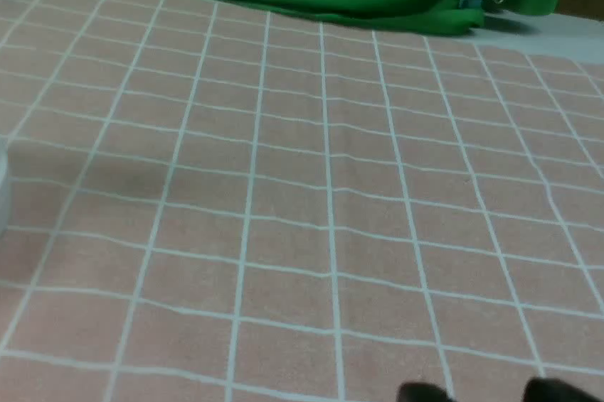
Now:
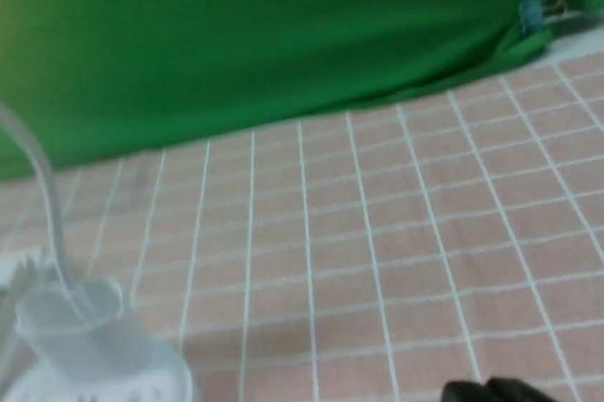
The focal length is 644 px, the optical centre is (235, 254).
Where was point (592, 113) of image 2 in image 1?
[498, 91]
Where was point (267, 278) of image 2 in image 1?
[132, 119]
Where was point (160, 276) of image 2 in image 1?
[6, 80]
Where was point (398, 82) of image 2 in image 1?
[326, 5]
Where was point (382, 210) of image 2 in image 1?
[277, 100]
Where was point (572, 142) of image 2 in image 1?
[474, 104]
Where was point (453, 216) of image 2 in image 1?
[346, 125]
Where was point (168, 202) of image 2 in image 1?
[43, 20]
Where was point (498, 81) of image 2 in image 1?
[421, 39]
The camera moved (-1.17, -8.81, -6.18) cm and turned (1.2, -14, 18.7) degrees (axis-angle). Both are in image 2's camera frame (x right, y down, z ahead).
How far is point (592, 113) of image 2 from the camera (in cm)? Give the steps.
Same point in image 1: (498, 91)
Lens distortion: small
With the camera's turn undone = (498, 91) rotated by (-1.2, 14, -18.7) degrees = (623, -28)
Disparity in y = -28 - 113 = -141 px
Pixels from centre = -28 - 254 = -282 px
Depth = (focal length * move down - pixels from centre * move ahead) / disparity = (644 * (-8.81) - (-282) * (-6.18)) / (-141) = (-5673.64 - 1742.76) / (-141) = -7416.4 / (-141) = 52.6 cm
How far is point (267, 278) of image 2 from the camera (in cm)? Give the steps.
Same point in image 1: (132, 119)
Lens distortion: small
With the camera's turn undone = (132, 119) rotated by (-1.2, 14, -18.7) degrees = (253, 149)
Disparity in y = 149 - 278 = -129 px
Pixels from centre = 149 - 254 = -105 px
Depth = (focal length * move down - pixels from centre * move ahead) / disparity = (644 * (-8.81) - (-105) * (-6.18)) / (-129) = (-5673.64 - 648.9) / (-129) = -6322.54 / (-129) = 49.0 cm
